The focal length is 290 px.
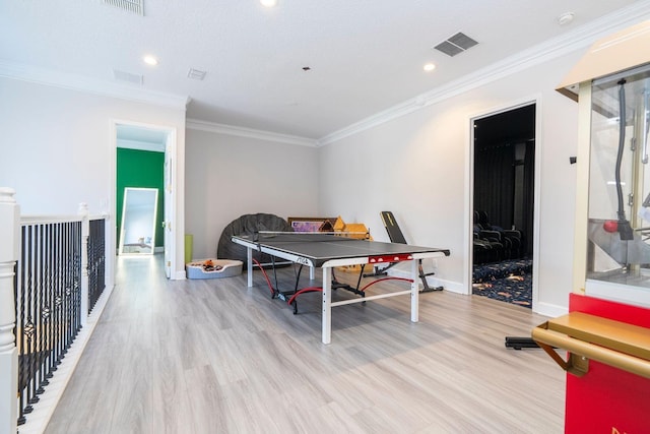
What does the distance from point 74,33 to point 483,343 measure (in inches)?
199

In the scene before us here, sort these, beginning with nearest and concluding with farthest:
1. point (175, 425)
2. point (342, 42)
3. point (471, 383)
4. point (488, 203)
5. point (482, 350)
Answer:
1. point (175, 425)
2. point (471, 383)
3. point (482, 350)
4. point (342, 42)
5. point (488, 203)

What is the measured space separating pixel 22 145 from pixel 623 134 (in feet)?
19.5

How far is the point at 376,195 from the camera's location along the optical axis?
570cm

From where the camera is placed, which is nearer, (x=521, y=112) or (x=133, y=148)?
(x=521, y=112)

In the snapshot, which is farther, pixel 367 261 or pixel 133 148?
pixel 133 148

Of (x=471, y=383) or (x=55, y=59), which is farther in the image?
(x=55, y=59)

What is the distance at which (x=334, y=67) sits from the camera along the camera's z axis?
3738 millimetres

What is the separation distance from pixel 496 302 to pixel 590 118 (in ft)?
10.3

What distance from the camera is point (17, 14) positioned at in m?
2.75

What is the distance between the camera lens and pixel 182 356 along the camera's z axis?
2242 millimetres

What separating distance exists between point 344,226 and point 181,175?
3223 millimetres

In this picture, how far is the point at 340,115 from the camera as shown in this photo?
18.4 ft

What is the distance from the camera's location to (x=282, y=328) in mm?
2811

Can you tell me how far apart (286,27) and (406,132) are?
109 inches

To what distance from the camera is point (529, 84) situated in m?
3.37

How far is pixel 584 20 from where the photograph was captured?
109 inches

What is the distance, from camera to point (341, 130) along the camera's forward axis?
657 centimetres

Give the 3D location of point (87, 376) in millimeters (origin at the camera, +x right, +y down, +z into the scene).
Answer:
(-1597, 1074, 1939)

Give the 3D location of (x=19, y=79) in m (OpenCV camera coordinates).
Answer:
(-4.08, -1.83, 3.85)

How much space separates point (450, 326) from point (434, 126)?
2998mm

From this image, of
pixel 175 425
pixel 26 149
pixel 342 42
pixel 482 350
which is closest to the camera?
pixel 175 425

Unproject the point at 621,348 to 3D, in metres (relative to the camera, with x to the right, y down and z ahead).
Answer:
(0.85, 0.37, 0.82)
